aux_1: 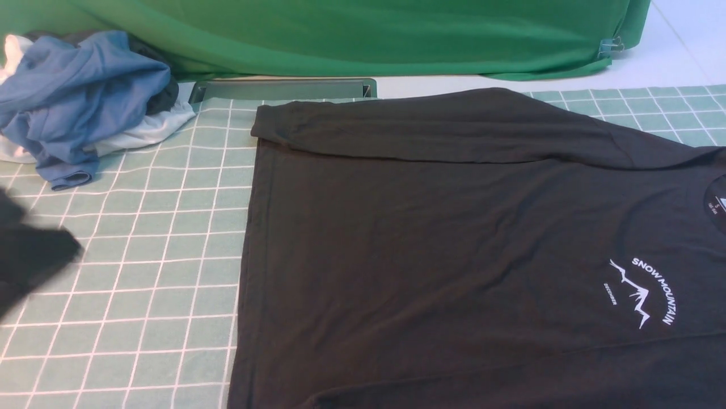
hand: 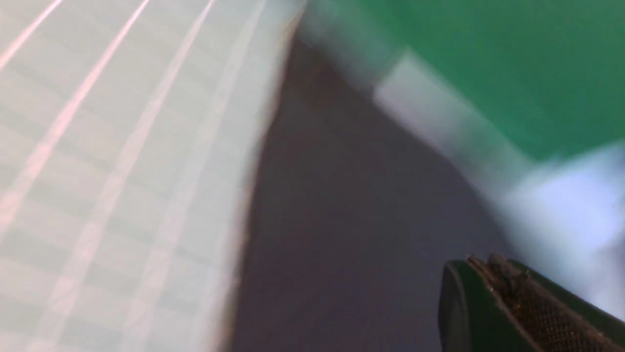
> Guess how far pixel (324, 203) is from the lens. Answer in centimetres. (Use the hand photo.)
41.7 cm
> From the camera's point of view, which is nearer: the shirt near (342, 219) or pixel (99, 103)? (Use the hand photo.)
pixel (99, 103)
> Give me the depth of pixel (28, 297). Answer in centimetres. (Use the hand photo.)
25.2 cm
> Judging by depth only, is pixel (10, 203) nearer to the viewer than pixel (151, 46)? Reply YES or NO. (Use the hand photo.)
YES
